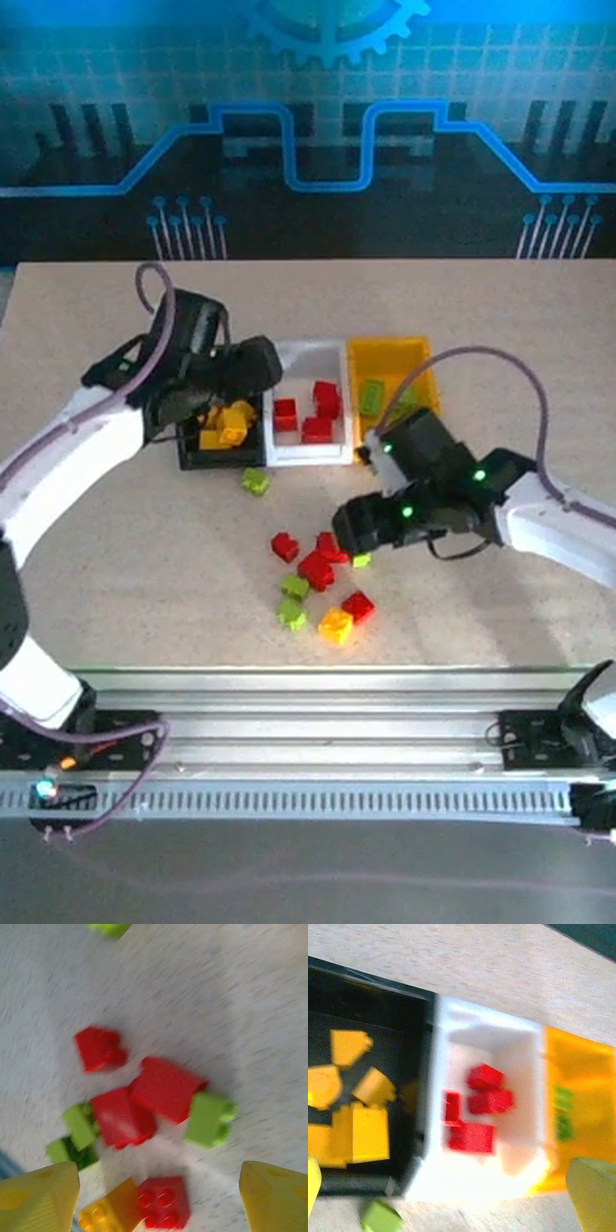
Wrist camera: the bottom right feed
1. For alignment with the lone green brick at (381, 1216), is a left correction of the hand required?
Yes.
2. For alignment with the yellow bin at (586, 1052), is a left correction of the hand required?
No.
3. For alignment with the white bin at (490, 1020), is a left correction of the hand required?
No.
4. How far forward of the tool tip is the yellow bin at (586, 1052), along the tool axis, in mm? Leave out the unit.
216
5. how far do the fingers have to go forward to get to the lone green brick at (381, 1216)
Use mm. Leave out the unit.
67
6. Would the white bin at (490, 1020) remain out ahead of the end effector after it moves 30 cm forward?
No.
